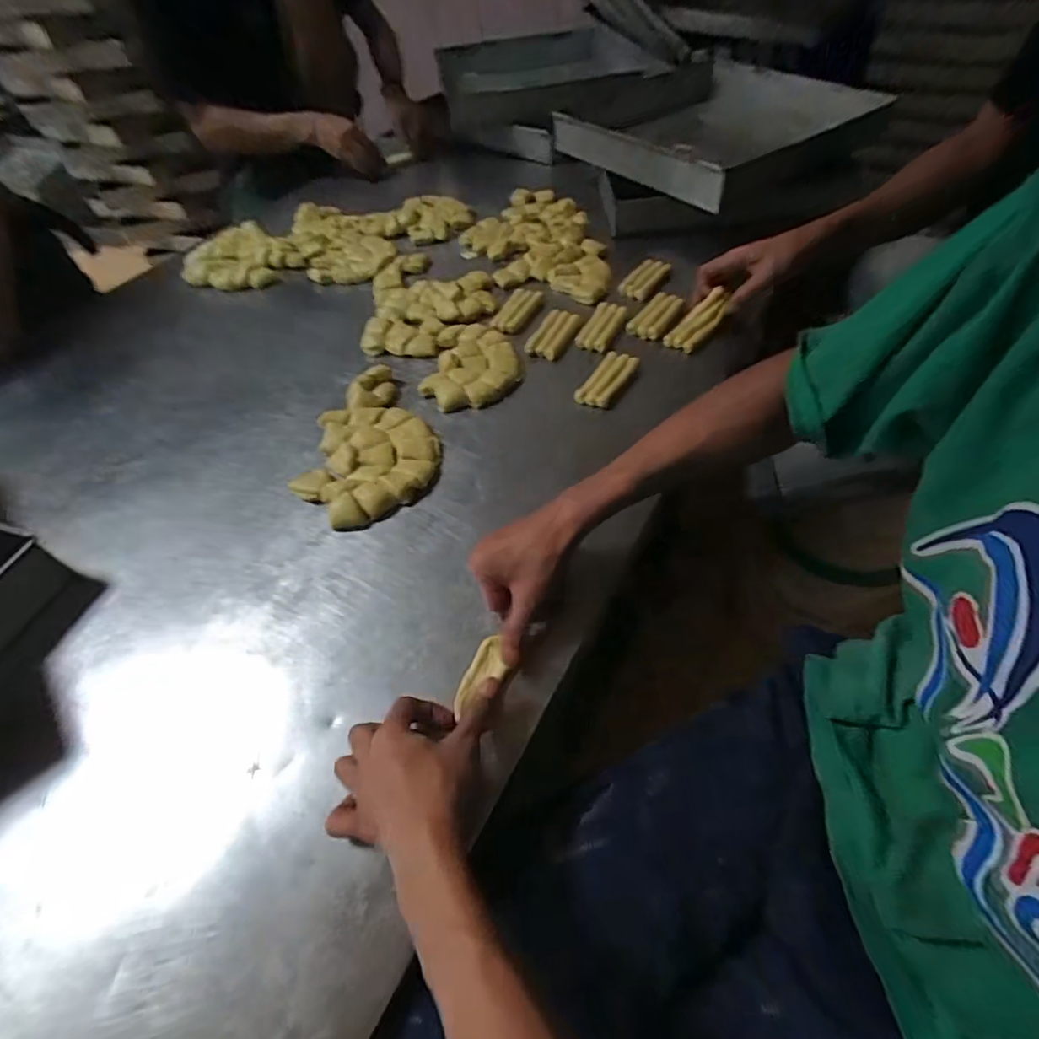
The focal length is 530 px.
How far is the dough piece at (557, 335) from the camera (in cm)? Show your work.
Edges: (571, 312), (536, 357)
Physical span ≈ 7.9 cm
Span in pixels = √((571 − 536)² + (357 − 312)²) = 57 px
Distance from the camera = focal length × physical span ÷ span in pixels = 530 × 7.9 ÷ 57 = 73.5 cm
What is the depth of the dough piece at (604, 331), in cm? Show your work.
Edges: (617, 304), (587, 351)
Physical span ≈ 7.8 cm
Span in pixels = √((617 − 587)² + (351 − 304)²) = 56 px
Distance from the camera = focal length × physical span ÷ span in pixels = 530 × 7.8 ÷ 56 = 73.8 cm
